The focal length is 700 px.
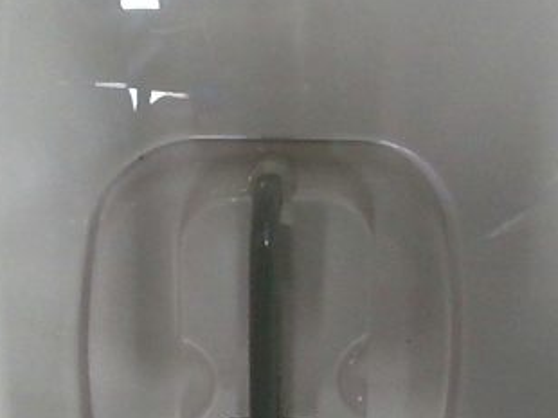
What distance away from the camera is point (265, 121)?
0.176 meters

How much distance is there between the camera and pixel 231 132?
0.577ft

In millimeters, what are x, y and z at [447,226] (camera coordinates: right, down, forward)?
(44, 4, 182)

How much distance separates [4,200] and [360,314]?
96 mm

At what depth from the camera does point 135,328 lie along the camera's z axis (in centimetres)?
18.5

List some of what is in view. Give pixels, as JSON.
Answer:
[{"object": "thin clear handle", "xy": [267, 298]}]

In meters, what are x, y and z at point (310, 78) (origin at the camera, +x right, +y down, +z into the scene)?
(0.008, -0.033, 0.174)

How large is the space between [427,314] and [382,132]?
1.99 inches

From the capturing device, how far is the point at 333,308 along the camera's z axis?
0.604 feet

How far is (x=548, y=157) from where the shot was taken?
7.01 inches

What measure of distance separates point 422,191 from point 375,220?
1.4 cm

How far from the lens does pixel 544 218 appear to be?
0.181 meters

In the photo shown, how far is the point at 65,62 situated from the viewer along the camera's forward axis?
17.1 cm

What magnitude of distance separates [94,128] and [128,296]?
0.044 m

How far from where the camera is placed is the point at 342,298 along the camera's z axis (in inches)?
7.24
